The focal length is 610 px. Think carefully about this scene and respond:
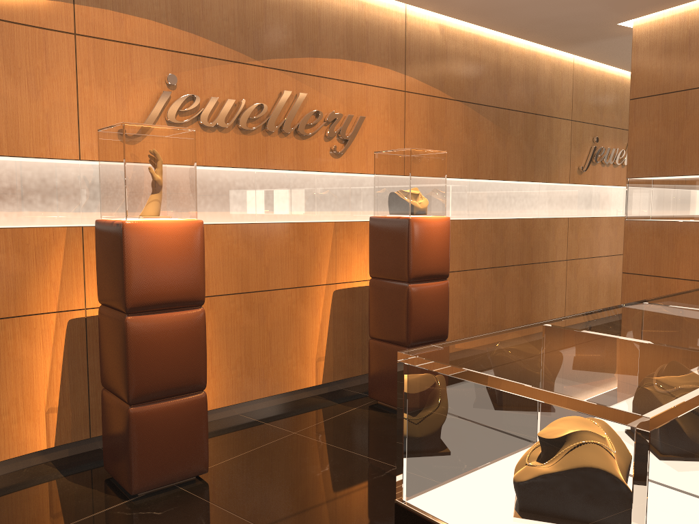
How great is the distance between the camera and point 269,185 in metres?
4.57

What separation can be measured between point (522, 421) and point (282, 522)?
86.0 inches

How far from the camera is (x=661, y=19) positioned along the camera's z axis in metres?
5.48

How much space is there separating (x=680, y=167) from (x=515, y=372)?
4971 mm

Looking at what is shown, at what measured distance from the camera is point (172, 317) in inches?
129

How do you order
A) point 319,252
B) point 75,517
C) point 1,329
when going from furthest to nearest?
point 319,252
point 1,329
point 75,517

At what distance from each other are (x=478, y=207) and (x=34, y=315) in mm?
4205

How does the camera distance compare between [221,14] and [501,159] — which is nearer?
[221,14]

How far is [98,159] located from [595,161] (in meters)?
6.10

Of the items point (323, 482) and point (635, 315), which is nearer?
point (635, 315)

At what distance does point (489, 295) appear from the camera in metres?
6.40

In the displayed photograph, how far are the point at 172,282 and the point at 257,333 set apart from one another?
1.42 meters

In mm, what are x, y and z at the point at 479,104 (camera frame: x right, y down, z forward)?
(1306, -1580, 6078)

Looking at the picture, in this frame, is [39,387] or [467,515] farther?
[39,387]

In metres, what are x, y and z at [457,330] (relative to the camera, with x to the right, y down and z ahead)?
(1.08, 0.69, 6.09)

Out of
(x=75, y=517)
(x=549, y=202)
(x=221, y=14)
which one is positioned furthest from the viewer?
(x=549, y=202)

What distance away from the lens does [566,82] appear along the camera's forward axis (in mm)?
7043

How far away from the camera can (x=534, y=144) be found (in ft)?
22.1

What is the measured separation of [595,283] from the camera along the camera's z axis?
25.6 ft

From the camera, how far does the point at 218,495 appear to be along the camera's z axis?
3302mm

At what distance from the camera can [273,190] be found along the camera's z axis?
15.1ft

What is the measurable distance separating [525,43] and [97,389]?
5.38 metres

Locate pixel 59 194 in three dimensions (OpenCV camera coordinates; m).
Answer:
(-1.74, -0.41, 3.63)
